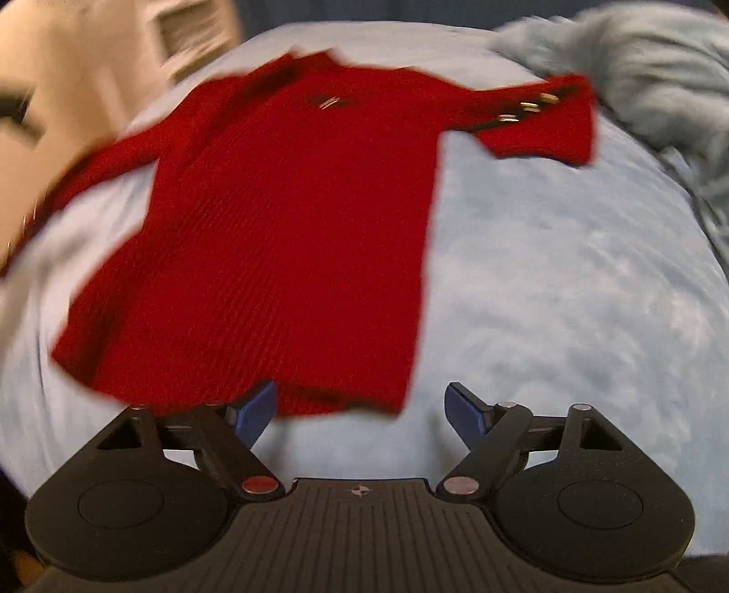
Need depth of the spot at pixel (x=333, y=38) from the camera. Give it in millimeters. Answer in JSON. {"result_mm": 774}
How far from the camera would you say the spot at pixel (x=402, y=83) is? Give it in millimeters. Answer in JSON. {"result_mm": 431}
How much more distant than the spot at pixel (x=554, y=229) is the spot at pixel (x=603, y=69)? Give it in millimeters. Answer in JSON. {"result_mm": 144}
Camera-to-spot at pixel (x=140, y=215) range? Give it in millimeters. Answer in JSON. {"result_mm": 312}
